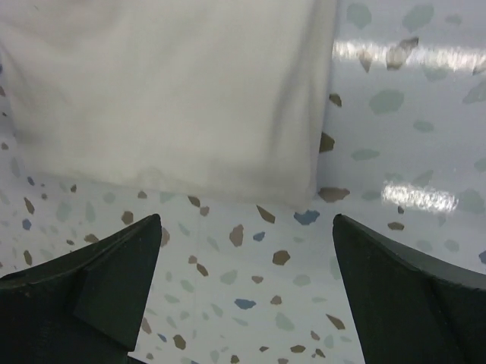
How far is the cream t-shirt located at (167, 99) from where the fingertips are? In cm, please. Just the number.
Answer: 13.0
